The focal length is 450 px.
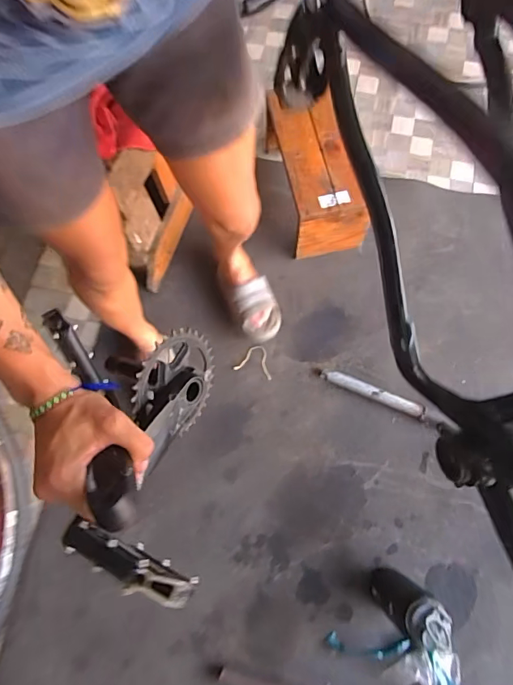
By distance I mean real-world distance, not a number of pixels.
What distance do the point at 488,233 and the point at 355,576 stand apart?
994 mm

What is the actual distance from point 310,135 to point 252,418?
0.743 meters

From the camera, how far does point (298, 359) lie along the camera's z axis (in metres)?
1.202

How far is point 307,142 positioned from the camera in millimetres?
1140

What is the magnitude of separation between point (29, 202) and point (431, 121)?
1.309 meters

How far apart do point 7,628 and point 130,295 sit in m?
0.832

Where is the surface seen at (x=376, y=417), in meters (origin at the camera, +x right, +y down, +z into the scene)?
(0.307, 0.192, 1.139)

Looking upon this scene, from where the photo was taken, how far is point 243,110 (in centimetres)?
58.3

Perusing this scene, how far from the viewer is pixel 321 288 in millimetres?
1279

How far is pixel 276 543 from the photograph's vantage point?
1068 mm

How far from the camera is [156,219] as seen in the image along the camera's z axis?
1.184 m

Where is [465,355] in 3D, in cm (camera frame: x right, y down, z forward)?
(58.3, 3.7, 124.2)

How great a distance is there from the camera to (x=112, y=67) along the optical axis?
1.613 ft

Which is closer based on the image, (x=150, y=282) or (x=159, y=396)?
(x=159, y=396)

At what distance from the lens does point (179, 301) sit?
50.63 inches

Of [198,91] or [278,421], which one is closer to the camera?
[198,91]

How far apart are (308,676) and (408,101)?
1612mm

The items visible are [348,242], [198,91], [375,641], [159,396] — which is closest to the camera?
[159,396]

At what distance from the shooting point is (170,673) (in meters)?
0.999

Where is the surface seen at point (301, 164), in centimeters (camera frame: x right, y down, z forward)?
(11.3, -44.8, 112.2)

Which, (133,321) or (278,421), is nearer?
(133,321)

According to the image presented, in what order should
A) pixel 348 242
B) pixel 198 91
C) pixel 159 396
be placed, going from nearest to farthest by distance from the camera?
pixel 159 396, pixel 198 91, pixel 348 242

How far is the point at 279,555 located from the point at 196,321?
643 mm
